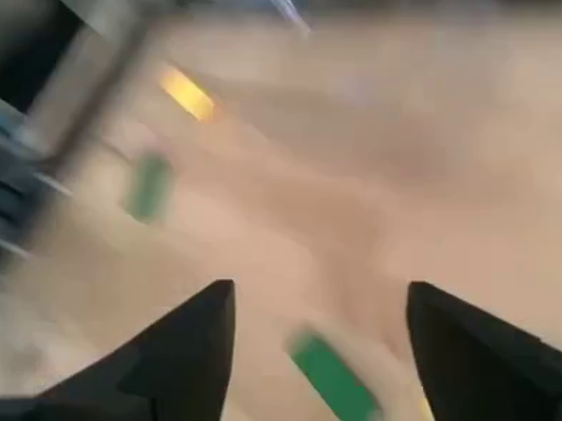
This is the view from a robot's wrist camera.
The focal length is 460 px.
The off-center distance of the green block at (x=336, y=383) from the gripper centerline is 24 mm to the right.
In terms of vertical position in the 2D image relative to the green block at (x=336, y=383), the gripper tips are further up.
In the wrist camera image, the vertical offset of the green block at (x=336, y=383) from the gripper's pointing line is 152 mm down.
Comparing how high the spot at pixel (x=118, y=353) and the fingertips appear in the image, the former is lower.
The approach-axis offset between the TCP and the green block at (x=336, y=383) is 148 mm.
